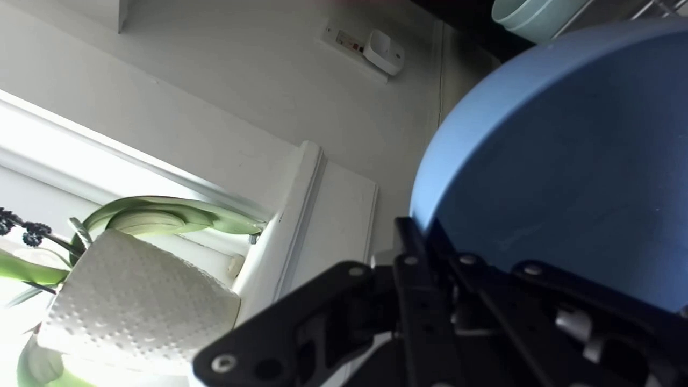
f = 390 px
- Which would the camera see as farther away: the bowl near (x=569, y=172) or the point at (x=257, y=202)?
- The point at (x=257, y=202).
- Seen from the camera, which is farther off, the point at (x=89, y=131) or the point at (x=190, y=319)?
- The point at (x=89, y=131).
- Tell me how far into the scene the point at (x=95, y=224) sits, measured from the camera. [centimetres]
- 28.8 cm.
- Next, the distance between the point at (x=95, y=224) and the bowl near (x=569, y=172). [centimetres]
- 30.7 cm.
- depth from camera for the point at (x=433, y=96)
[centimetres]
- 61.1 cm.
- i need the depth for the point at (x=520, y=212)
[centimetres]
- 19.3 cm.
